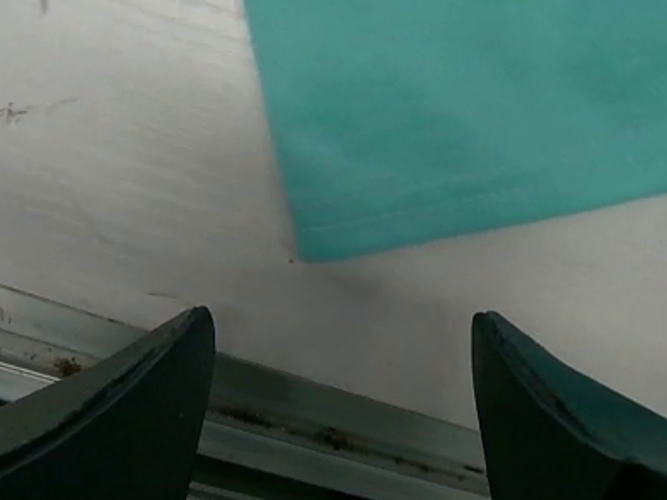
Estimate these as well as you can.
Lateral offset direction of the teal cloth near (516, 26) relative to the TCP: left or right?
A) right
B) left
A
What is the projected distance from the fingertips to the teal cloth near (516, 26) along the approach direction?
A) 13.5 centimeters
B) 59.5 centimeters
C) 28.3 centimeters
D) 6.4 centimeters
D
